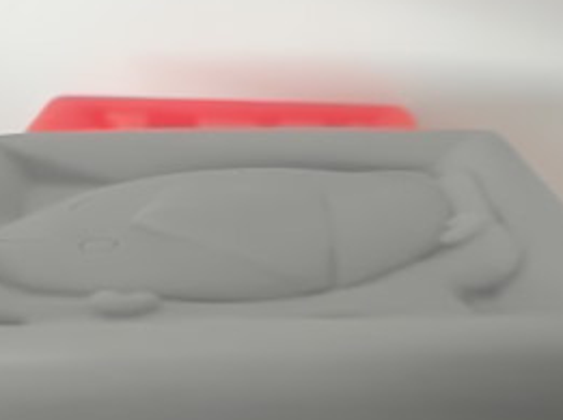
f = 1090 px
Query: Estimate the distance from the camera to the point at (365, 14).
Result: 6.5 in
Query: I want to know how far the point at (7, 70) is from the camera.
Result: 6.5 in
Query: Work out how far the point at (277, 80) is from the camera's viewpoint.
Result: 6.6 in
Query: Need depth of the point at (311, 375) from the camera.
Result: 3.2 in
